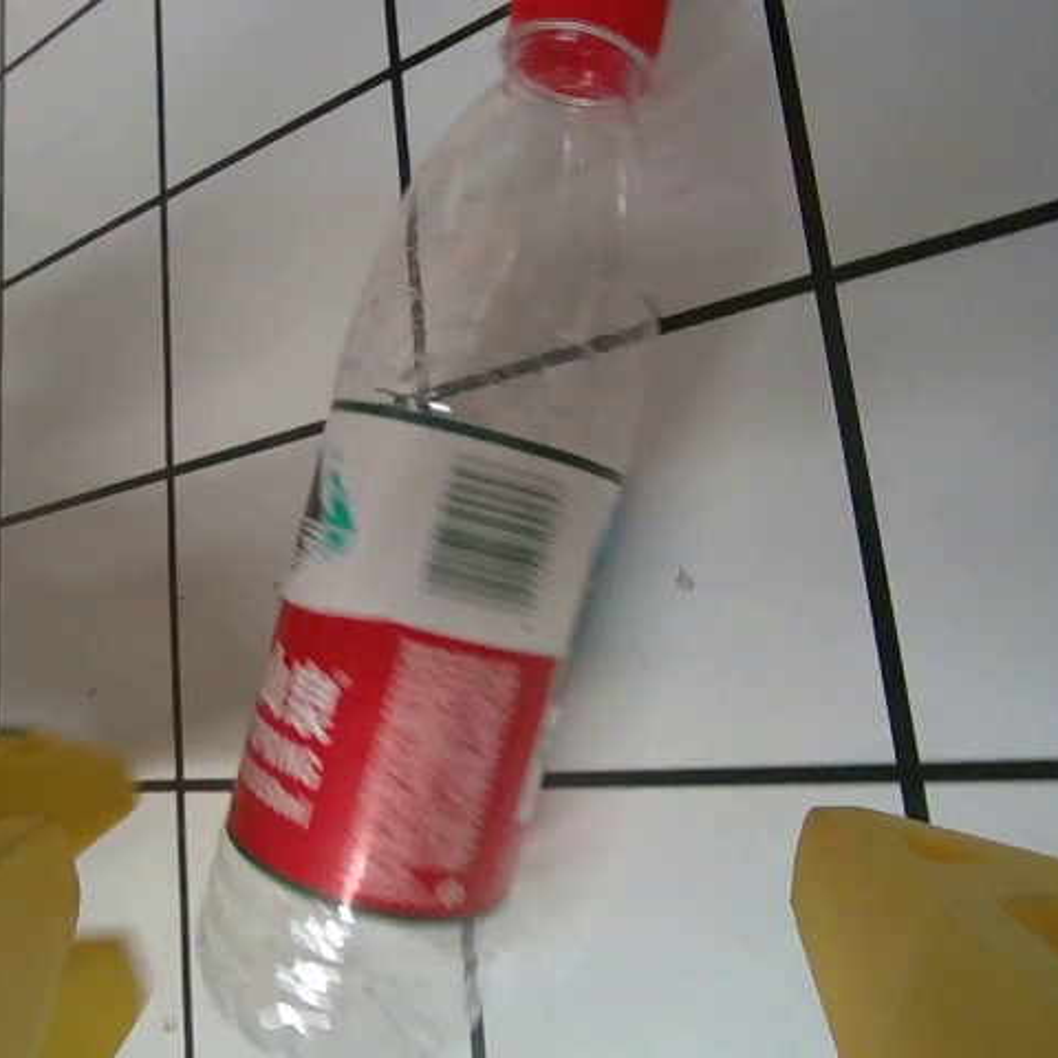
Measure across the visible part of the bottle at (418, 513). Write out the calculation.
Physical span ≈ 5.6 cm
Edges: (313, 487), (593, 557)
Span in pixels = √((593 − 313)² + (557 − 487)²) = 289 px
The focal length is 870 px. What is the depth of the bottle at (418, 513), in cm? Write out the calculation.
Distance from the camera = focal length × physical span ÷ span in pixels = 870 × 5.6 ÷ 289 = 16.9 cm
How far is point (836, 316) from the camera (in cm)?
17.8
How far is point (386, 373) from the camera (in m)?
0.169
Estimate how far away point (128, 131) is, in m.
0.319
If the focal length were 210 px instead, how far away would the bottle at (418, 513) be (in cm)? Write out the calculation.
Distance from the camera = focal length × physical span ÷ span in pixels = 210 × 5.6 ÷ 289 = 4.1 cm
